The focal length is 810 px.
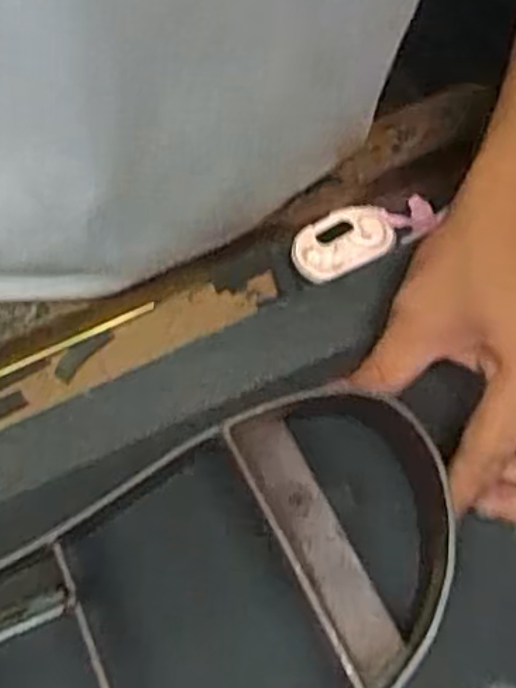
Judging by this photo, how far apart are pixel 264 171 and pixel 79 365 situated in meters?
0.160

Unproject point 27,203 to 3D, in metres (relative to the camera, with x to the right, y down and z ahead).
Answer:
(-0.093, -0.057, 0.314)

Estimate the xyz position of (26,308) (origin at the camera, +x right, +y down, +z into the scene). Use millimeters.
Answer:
(-123, -19, 414)

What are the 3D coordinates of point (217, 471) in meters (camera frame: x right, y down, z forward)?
(-0.018, 0.055, 0.356)

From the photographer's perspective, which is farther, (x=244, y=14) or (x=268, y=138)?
(x=268, y=138)

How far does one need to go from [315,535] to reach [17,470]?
13.8 centimetres

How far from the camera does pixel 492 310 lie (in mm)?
352

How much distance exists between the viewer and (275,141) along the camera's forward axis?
0.335m

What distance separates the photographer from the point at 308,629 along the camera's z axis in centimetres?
33.4

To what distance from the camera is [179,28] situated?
24.3cm

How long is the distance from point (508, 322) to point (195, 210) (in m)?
0.141

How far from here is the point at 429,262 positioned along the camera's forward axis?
1.215 ft

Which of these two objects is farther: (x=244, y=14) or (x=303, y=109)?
(x=303, y=109)

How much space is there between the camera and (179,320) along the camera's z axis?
0.461 metres

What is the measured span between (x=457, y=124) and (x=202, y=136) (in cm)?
23.1

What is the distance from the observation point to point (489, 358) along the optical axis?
1.145 ft

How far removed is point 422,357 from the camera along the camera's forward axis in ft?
1.185

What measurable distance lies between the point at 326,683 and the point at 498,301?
16.9 centimetres

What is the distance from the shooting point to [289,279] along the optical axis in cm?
47.3

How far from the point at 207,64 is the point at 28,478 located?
20.4 centimetres
